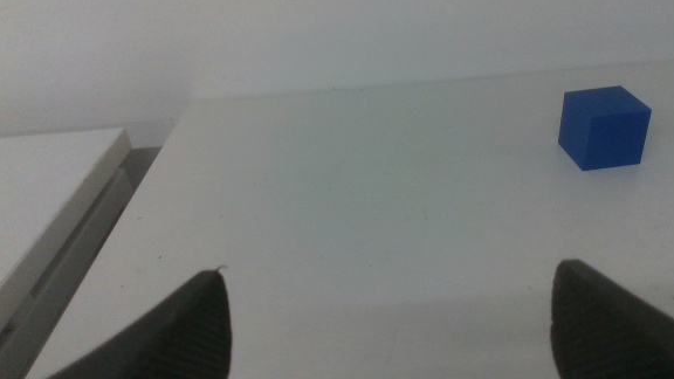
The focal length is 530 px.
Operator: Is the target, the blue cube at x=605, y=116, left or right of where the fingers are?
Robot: right
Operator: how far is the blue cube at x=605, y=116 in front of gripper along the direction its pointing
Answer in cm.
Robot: 29.4
